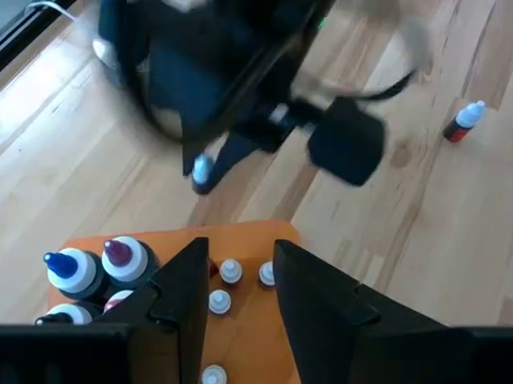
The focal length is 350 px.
I need the offset from my fingertips to the red bottle at (463, 119) along my own left/right, up/down and forward/back axes. Round it. Answer: 0.23 metres to the right / 0.01 metres up / 0.25 metres forward.
